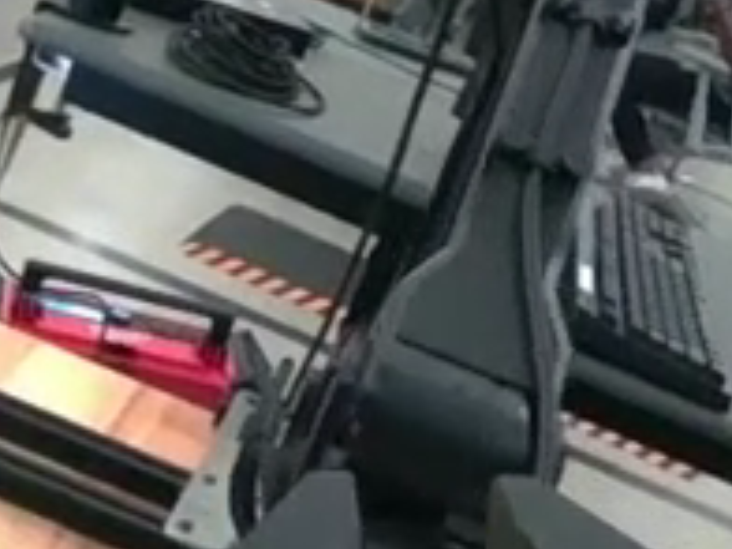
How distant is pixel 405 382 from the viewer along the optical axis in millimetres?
378

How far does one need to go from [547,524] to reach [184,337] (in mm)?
1768

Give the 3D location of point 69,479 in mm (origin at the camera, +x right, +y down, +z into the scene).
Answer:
(-172, 118, 686)

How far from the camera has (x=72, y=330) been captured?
1756mm

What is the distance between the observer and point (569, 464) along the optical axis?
9.242 feet

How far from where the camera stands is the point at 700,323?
3.672ft

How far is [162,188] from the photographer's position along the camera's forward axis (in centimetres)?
339.1

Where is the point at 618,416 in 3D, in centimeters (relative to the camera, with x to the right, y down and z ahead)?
(20.9, 11.9, 101.7)

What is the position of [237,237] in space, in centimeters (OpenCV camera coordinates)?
(-35.4, -9.9, 328.1)

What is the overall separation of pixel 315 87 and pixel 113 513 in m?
0.54

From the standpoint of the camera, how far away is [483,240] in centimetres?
40.8

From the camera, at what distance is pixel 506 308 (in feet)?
1.31

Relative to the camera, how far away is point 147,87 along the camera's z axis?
1.01 metres

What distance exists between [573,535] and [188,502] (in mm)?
632

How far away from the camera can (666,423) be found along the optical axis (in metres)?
1.01
